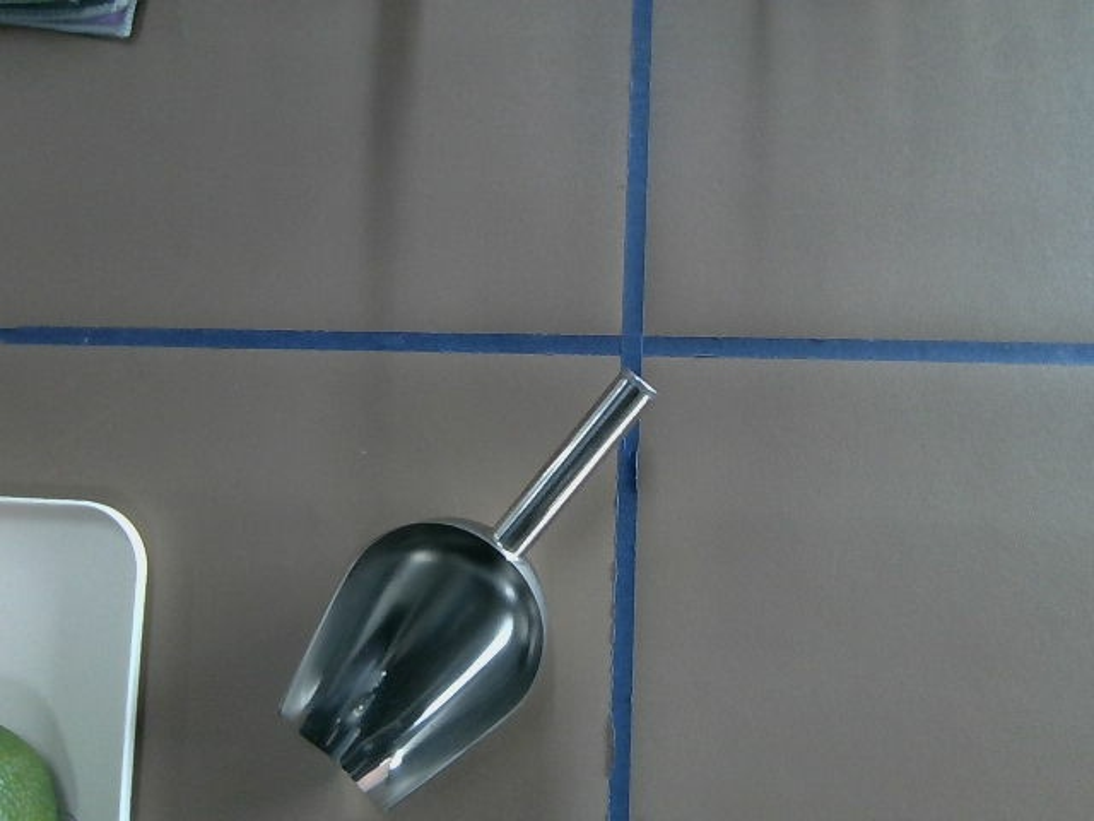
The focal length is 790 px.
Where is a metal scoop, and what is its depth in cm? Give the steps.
Location: (423, 654)
Edge pixels: (327, 753), (654, 392)
Apparent size = sqrt((654 - 327)^2 + (753 - 392)^2) = 487 px
Physical size: about 23.1 cm
Depth = focal length * physical size / apparent size = 790 * 23.1 / 487 = 37.5 cm
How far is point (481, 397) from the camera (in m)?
0.40
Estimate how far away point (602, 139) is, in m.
0.40
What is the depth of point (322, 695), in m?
0.37
